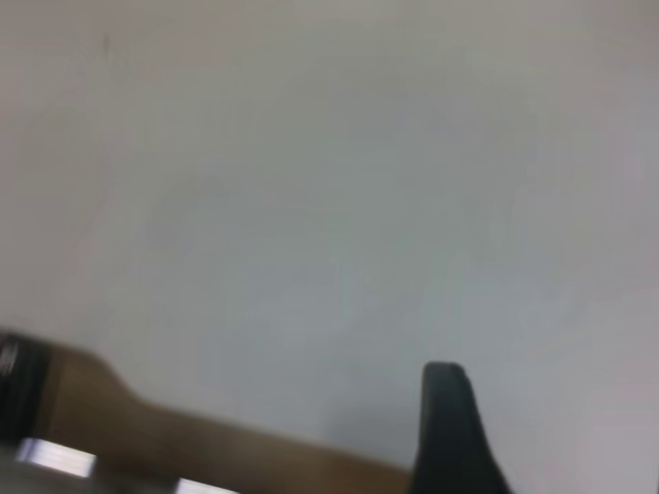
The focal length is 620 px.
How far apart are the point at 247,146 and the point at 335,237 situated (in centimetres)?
10.4

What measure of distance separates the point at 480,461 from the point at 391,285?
1.337 feet

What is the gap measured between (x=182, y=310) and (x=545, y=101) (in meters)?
0.344

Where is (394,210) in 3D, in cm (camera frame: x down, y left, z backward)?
(-3.4, -5.8, -50.9)

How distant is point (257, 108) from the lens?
0.520m

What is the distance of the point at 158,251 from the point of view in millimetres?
497

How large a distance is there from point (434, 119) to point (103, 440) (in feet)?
1.185

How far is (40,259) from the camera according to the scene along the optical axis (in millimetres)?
492

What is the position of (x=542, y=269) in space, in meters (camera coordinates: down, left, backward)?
(0.013, -0.175, -0.504)

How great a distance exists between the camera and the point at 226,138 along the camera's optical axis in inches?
20.28

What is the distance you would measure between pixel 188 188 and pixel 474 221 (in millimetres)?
232

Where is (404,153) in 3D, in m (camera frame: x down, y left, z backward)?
(-0.082, -0.066, -0.518)

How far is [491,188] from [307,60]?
187 mm

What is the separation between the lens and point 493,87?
0.529 metres

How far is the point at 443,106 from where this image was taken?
0.526 m

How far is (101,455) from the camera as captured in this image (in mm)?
464

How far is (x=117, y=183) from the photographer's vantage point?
506 mm

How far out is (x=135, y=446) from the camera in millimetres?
466
